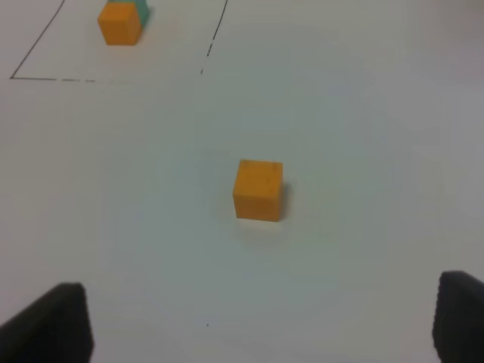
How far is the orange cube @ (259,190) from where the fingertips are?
0.271 m.
